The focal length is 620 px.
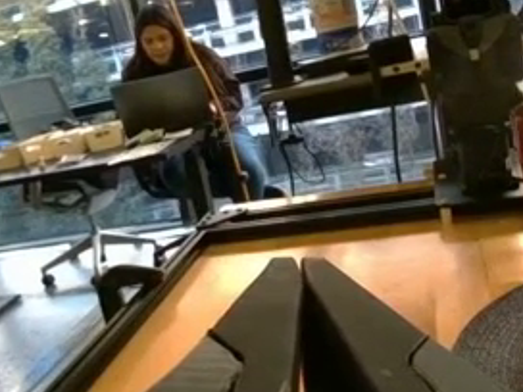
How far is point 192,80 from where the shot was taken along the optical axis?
7.889 ft

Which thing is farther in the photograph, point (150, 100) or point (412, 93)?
point (150, 100)

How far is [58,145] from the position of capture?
2453 mm

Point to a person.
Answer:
[216, 80]

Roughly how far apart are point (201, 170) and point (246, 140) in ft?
0.951

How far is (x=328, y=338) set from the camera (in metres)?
0.080

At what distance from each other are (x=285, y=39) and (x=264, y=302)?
1091 millimetres

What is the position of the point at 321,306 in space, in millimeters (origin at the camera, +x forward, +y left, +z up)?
(84, -8, -15)

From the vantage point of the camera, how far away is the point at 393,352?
0.070 meters

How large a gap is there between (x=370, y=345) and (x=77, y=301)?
10.175 feet

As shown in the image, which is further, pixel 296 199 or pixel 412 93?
pixel 412 93

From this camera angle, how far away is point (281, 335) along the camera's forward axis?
0.074 metres

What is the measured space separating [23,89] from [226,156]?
158.2 centimetres

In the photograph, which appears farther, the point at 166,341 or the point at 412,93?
the point at 412,93

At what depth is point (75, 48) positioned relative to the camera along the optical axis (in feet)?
11.970

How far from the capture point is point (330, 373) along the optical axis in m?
0.081

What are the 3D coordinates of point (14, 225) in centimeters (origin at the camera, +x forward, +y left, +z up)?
(377.9, 152.8, -18.3)

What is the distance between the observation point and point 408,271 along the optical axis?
2.101 ft
